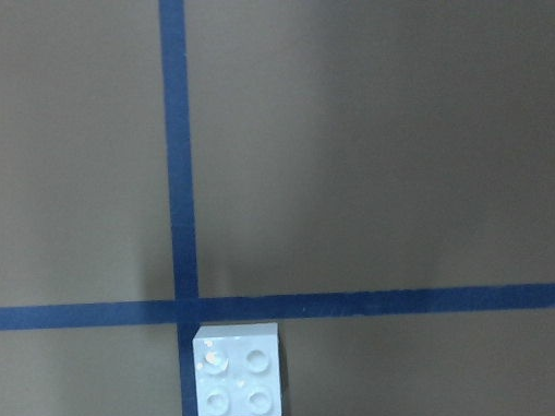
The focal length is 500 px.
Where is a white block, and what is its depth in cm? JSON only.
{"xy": [236, 357], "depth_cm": 18.6}
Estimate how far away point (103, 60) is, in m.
0.197
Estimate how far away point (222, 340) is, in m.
0.187
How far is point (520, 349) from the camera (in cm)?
19.7
